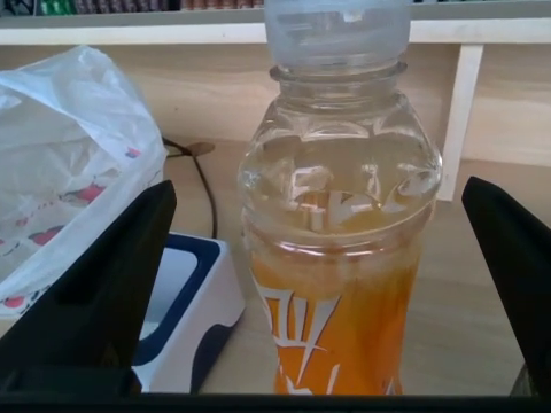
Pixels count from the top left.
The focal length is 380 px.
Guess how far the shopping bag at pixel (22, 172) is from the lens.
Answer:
49.8 centimeters
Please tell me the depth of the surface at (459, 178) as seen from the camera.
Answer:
42.4 centimeters
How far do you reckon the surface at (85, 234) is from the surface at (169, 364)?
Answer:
14.2 centimeters
